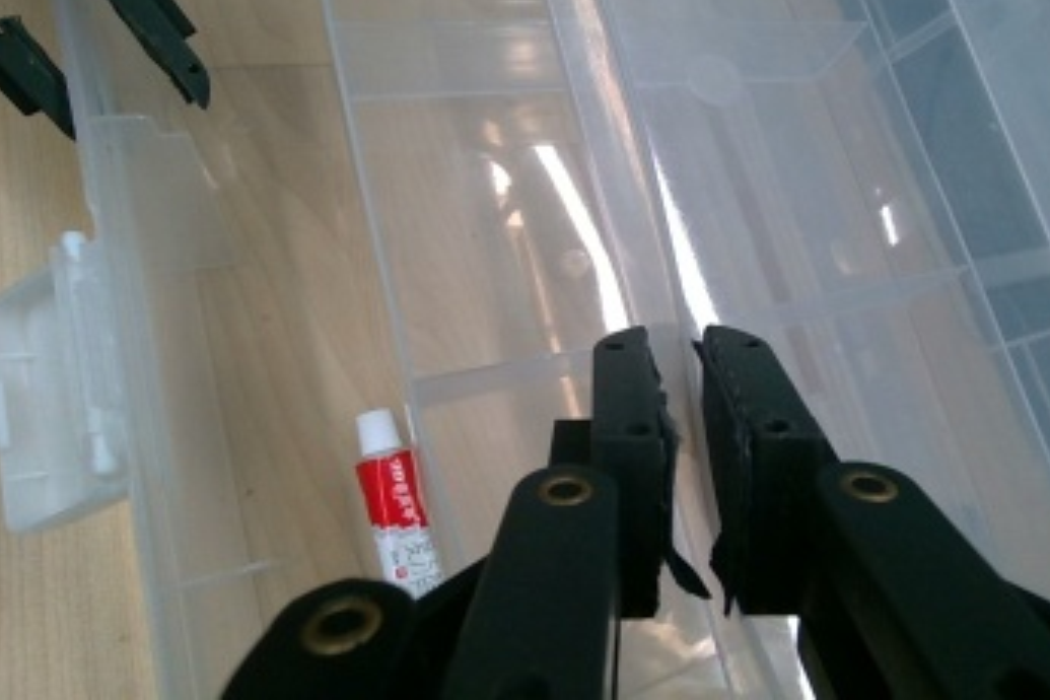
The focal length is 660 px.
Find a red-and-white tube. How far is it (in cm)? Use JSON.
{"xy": [394, 497], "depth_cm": 24.2}
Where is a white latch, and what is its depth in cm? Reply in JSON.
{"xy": [47, 394], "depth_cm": 18.7}
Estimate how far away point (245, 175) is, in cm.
27.9
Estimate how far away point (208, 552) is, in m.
0.237
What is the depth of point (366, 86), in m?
0.310
